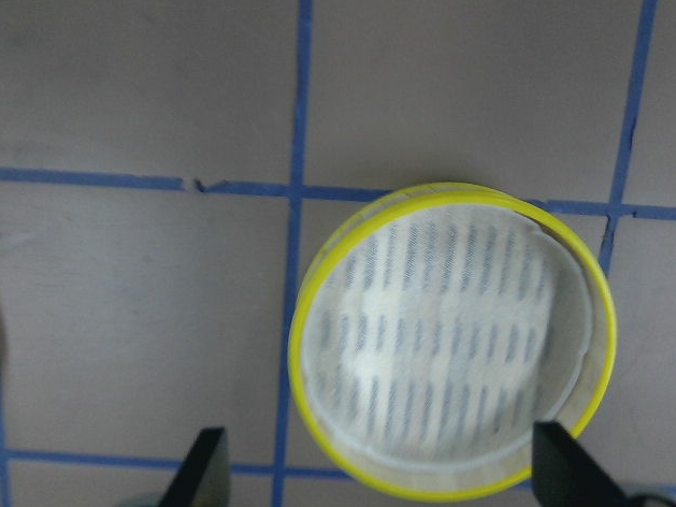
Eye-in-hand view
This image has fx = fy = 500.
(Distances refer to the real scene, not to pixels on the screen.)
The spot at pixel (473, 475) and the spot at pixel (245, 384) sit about 0.201 m from each other.
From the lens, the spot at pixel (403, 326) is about 0.393 m away.
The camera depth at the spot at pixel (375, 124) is 0.358 m.
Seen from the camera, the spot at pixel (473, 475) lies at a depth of 0.405 m.
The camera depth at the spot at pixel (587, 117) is 0.355 m.
